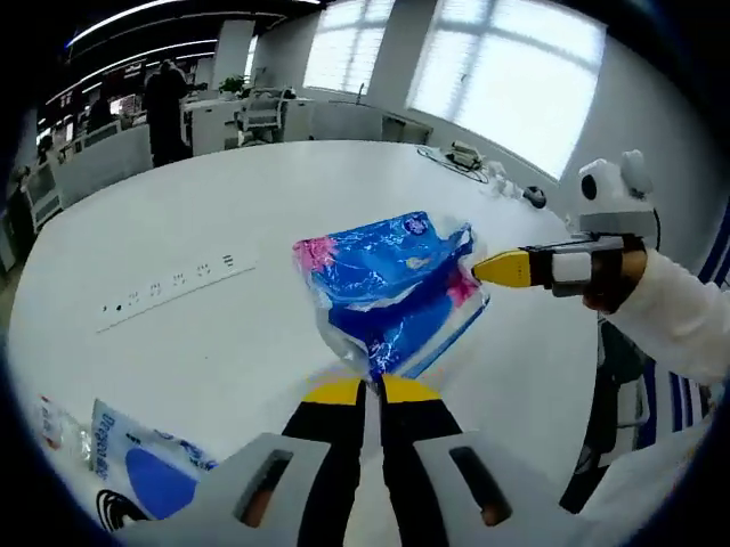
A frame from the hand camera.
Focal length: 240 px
<question>distance from camera to the white table at x=228, y=217?
A: 74.9 cm B: 38.5 cm</question>
<answer>B</answer>
<question>The flush socket strip at x=171, y=286 is it farther from camera than the dark mouse at x=534, y=195?
A: Yes B: No</question>
<answer>B</answer>
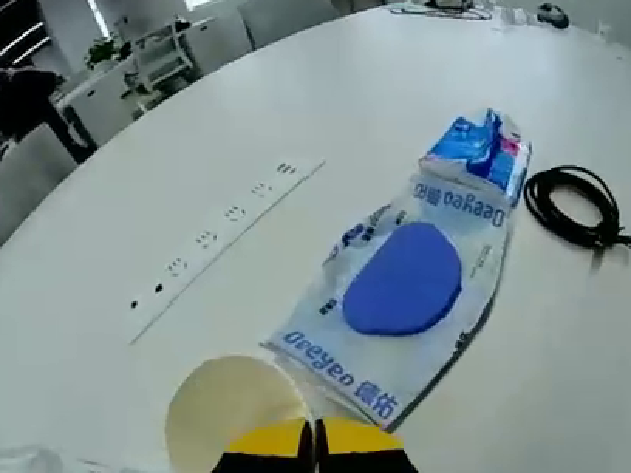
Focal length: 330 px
<question>distance from camera to the pale disc at x=231, y=411?
A: 12.2 cm B: 25.8 cm C: 5.7 cm</question>
<answer>A</answer>
<question>The long white oval counter at x=276, y=124 is it farther from camera than the surface at x=101, y=339?
A: No B: Yes</question>
<answer>B</answer>
